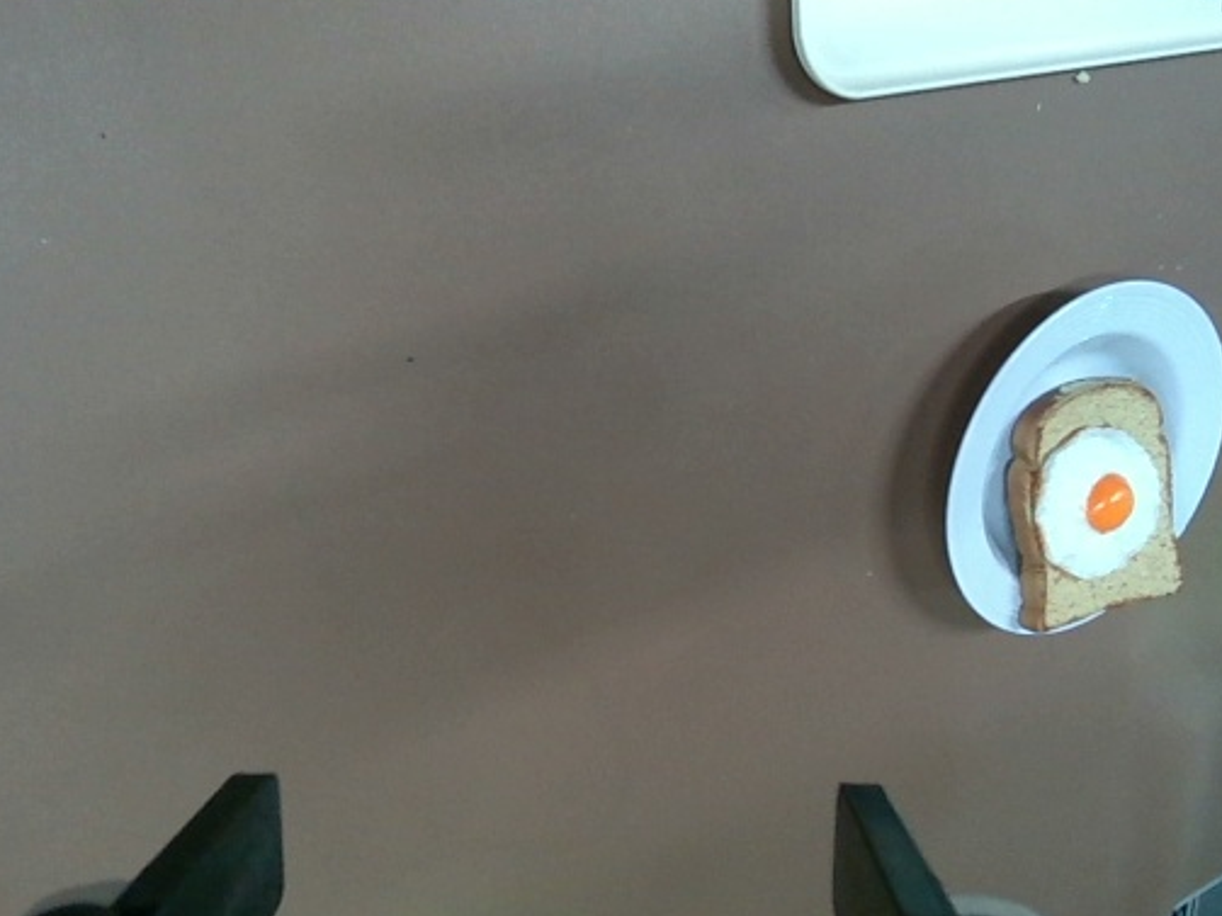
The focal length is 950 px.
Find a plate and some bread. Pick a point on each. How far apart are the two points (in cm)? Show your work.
Plate: pixel (1138, 329), depth ≈ 53.3 cm
Bread: pixel (1058, 596), depth ≈ 55.8 cm
Gap across the image ≈ 15.9 cm
Depth gap = 55.8 − 53.3 = 2.5 cm
Straight-line distance = √(gap across the image² + depth gap²) = √(15.9² + 2.5²) = 16.1 cm
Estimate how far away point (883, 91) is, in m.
0.444
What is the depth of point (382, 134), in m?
0.371
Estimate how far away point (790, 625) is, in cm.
54.4
